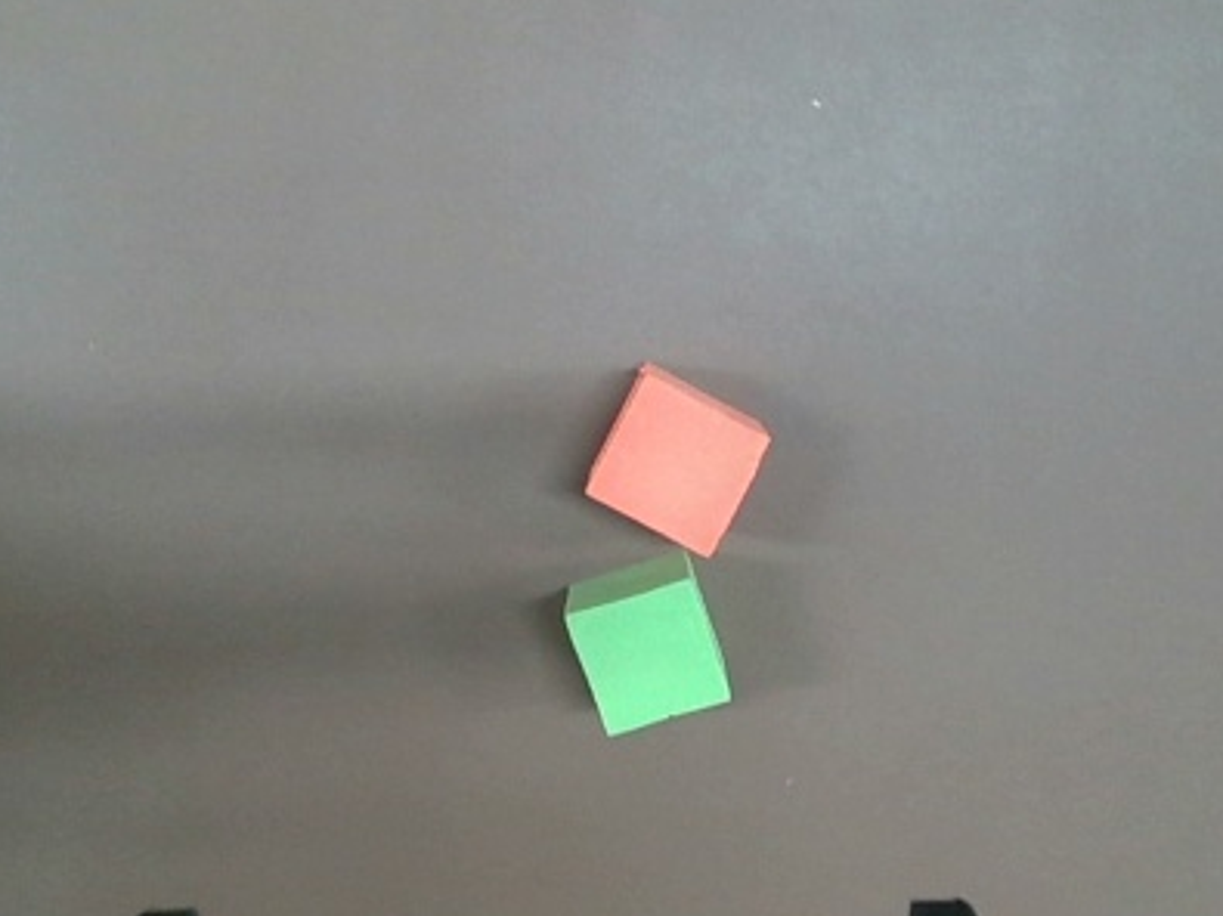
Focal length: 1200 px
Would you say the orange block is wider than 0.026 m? Yes.
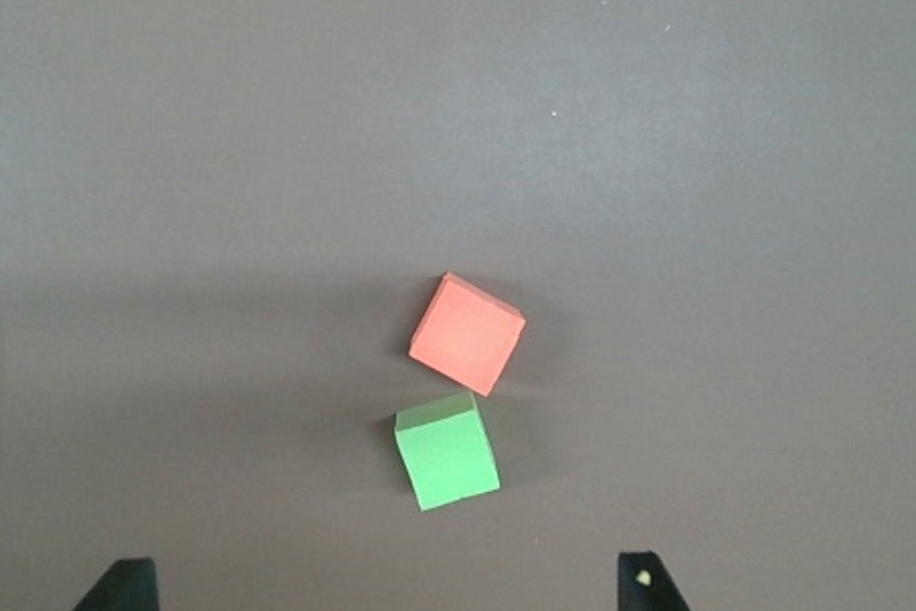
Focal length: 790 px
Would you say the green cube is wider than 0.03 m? Yes.
